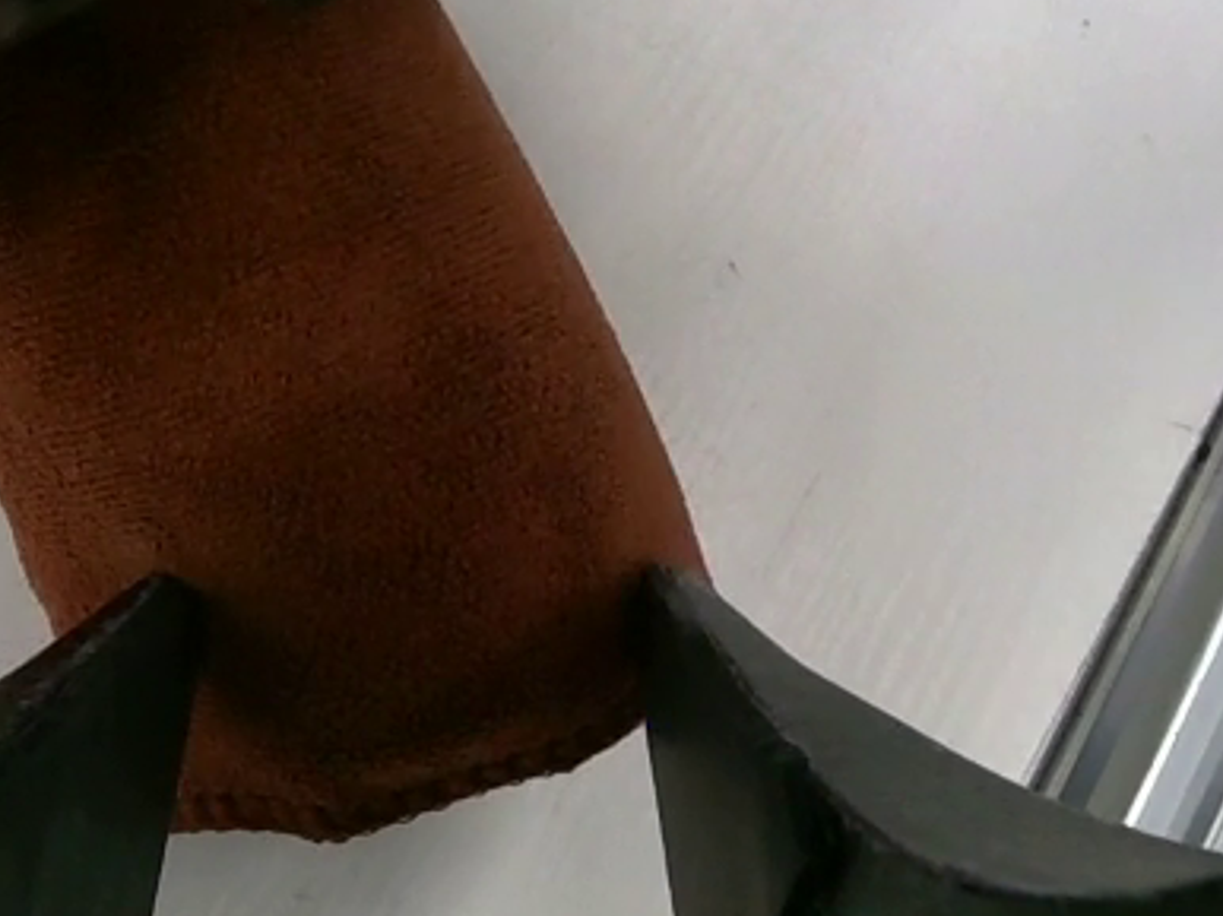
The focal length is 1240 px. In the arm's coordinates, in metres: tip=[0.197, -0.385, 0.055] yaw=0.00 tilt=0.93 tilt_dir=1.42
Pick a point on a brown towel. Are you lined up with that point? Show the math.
Brown towel: at (289, 356)
Spot straight below the gripper: (421, 588)
Error right in the picture ≈ -0.017 m
Error up in the picture ≈ 0.026 m
Picture right, in the arm's axes = (cos(yaw), sin(yaw)) = (cos(0.00), sin(0.00)) = (1.000, 0.000)
Picture up, in the arm's axes = (-sin(yaw), cos(yaw)) = (0.000, 1.000)
Move = error right × picture right + error up × picture up = -0.017 × (1.000, 0.000) + 0.026 × (0.000, 1.000) = (-0.017, 0.026) m
New position = tip + move = (0.197, -0.385) + (-0.017, 0.026) = (0.180, -0.359) m
Length of the move = √((-0.017)² + 0.026²) = 0.031 m
Lined up (within 0.02 m)? 0.031 ≥ 0.02, so no
